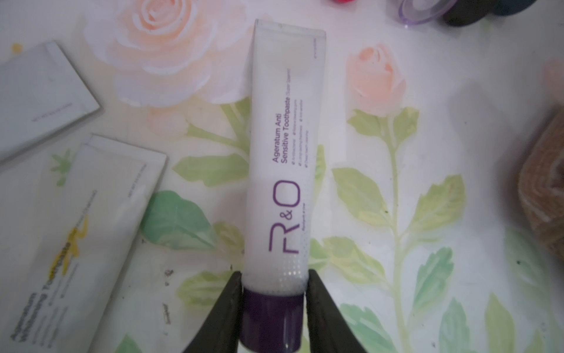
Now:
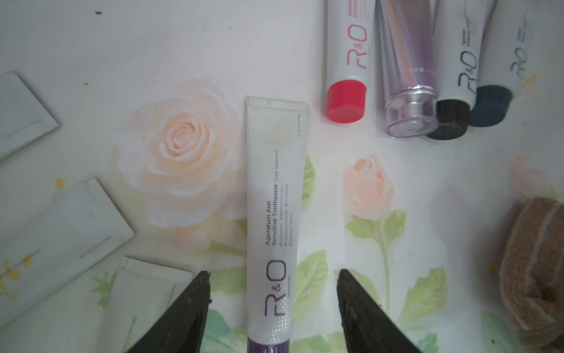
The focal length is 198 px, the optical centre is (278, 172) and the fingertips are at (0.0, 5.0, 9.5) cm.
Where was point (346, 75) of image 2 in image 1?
out of view
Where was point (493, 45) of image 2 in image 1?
out of view
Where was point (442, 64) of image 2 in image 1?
out of view
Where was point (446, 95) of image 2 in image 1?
out of view
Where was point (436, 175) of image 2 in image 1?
[454, 72]
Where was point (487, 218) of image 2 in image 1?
[517, 124]
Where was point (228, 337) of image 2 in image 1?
[207, 233]
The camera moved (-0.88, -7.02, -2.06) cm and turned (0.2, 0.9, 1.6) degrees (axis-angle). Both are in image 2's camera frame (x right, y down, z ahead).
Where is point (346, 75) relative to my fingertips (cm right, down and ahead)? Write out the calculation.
Match in image 1: out of view, so can't triangulate
Depth ≈ 13.9 cm
Right of the camera ≈ 4.8 cm
Down from the camera ≈ -6.4 cm
From the fingertips = (right, down, depth) - fingertips = (4.8, -6.4, 13.9) - (0.0, 5.0, 9.5) = (4.8, -11.4, 4.4) cm
Would the fingertips close on that exact spot? no
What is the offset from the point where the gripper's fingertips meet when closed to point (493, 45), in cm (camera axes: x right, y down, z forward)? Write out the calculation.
Match in image 1: out of view, so can't triangulate
Depth ≈ 15.7 cm
Right of the camera ≈ 17.2 cm
Down from the camera ≈ -9.5 cm
From the fingertips = (right, down, depth) - fingertips = (17.2, -9.5, 15.7) - (0.0, 5.0, 9.5) = (17.2, -14.5, 6.2) cm
Would the fingertips close on that exact spot? no
